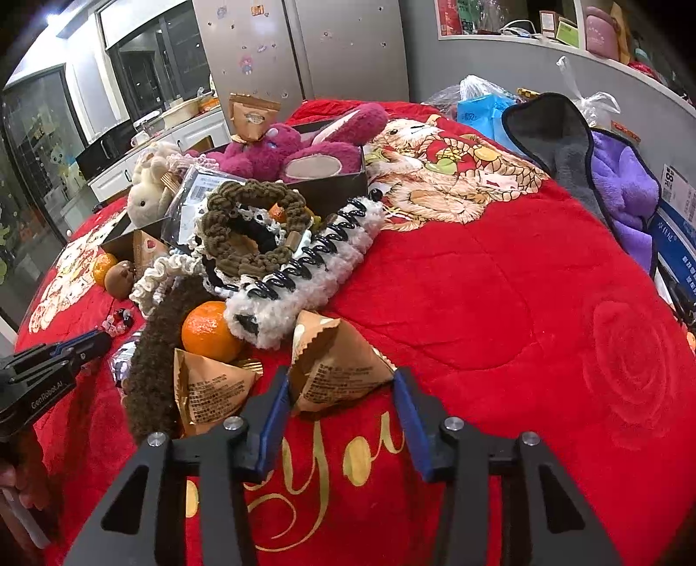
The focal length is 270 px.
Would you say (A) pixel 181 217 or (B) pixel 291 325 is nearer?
(B) pixel 291 325

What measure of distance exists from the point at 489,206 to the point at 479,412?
0.588 ft

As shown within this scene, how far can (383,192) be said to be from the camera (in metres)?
0.23

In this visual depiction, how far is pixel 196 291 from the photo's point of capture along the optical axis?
157mm

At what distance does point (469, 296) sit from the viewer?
14.8 cm

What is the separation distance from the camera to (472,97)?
374 millimetres

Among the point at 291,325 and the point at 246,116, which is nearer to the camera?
the point at 291,325

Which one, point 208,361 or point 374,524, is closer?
point 374,524

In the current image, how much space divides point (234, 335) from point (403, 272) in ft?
0.35

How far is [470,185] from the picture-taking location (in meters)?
0.23

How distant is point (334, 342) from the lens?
0.10 meters

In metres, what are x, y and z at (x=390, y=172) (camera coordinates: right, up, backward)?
(0.050, 0.132, -0.251)

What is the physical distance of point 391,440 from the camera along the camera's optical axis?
0.10 metres

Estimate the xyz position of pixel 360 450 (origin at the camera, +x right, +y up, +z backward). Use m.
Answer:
(0.008, -0.066, -0.104)

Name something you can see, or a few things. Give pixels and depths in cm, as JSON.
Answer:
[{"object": "triangular paper packet", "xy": [337, 370], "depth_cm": 10.2}]

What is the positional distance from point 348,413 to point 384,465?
0.03 m

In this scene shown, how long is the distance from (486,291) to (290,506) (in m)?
0.16

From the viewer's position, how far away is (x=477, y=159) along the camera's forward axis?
0.806ft
